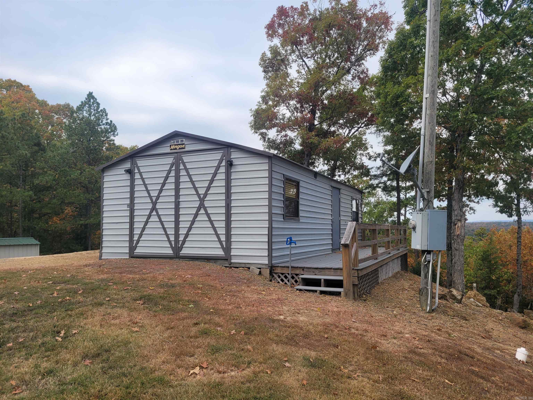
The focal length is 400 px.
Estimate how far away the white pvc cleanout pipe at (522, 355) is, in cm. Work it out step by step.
Edges: (523, 347), (519, 360)
Real span ≈ 15.2 cm
Span in the image = √((523 - 519)² + (360 - 347)²) = 14 px
Distance from the camera = focal length × real span / span in the image = 400 × 15.2 / 14 = 434.3 cm
